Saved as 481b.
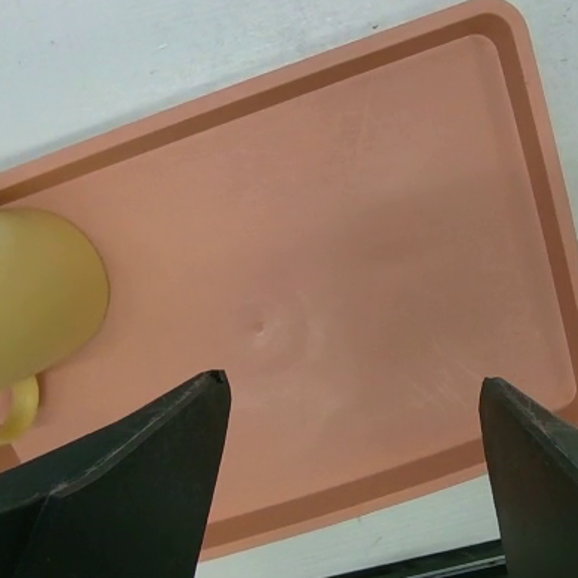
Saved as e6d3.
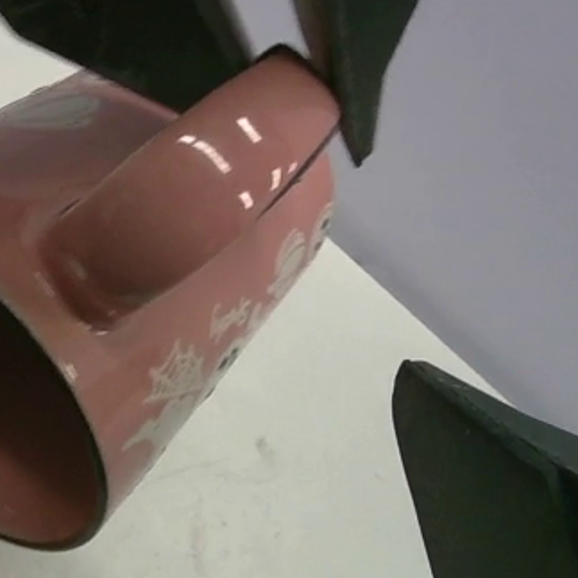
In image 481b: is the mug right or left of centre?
Left

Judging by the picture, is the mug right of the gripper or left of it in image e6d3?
Left

